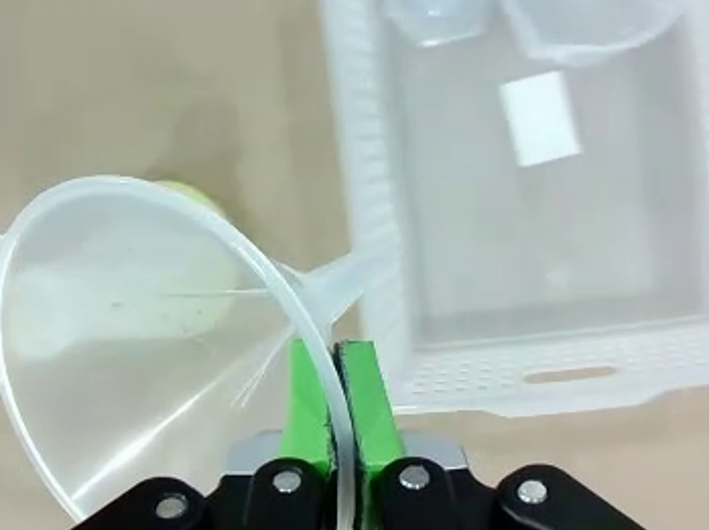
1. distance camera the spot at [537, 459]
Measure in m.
0.459 metres
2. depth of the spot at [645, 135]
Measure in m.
0.409 metres
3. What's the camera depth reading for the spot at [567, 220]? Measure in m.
0.429 metres
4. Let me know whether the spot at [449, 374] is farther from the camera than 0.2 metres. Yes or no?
yes
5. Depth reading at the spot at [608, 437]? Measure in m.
0.446 metres
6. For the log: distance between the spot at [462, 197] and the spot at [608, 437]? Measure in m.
0.180 metres
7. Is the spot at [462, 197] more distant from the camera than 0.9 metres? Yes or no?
no
